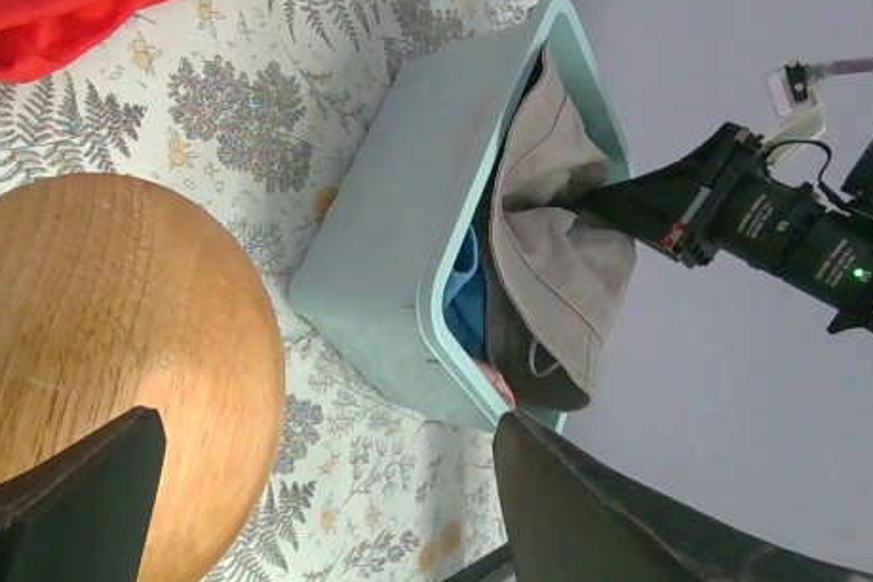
The left/right gap between the gripper fingers and the teal bin @ (x=369, y=280) measures 2.1 centimetres right.
To line the gripper up with the grey hat @ (x=560, y=274), it needs to move 15.7 centimetres right.
The forward distance from the fingertips along the approach axis to the grey hat @ (x=560, y=274) is 27.8 centimetres.
